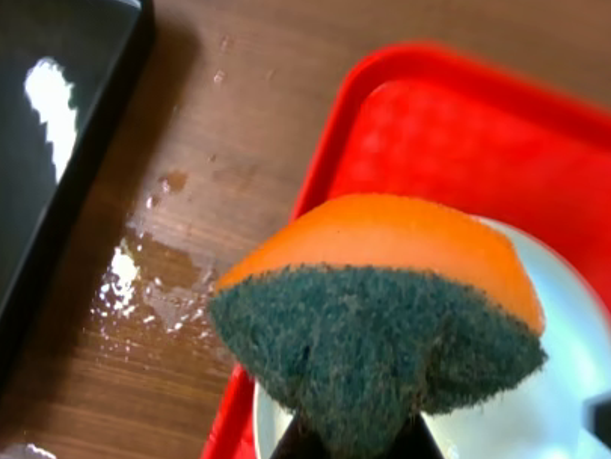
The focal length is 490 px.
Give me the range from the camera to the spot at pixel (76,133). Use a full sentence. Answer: In camera coordinates, the spot at pixel (76,133) has a depth of 26.9 cm.
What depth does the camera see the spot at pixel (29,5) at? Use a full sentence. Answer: Looking through the camera, the spot at pixel (29,5) is about 28.3 cm away.
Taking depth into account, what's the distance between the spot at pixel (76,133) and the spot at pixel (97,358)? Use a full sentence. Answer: The 3D distance between the spot at pixel (76,133) and the spot at pixel (97,358) comes to 11.6 cm.
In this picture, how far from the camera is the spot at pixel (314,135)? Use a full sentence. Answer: The depth of the spot at pixel (314,135) is 27.8 cm.
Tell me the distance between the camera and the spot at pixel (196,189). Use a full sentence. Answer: The camera's distance to the spot at pixel (196,189) comes out to 26.8 cm.
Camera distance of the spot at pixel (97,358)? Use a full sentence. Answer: The picture puts the spot at pixel (97,358) at a depth of 24.8 cm.
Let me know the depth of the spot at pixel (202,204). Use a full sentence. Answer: The camera depth at the spot at pixel (202,204) is 26.6 cm.
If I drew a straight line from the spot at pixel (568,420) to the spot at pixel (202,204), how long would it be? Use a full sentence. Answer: The distance of the spot at pixel (568,420) from the spot at pixel (202,204) is about 22.5 cm.
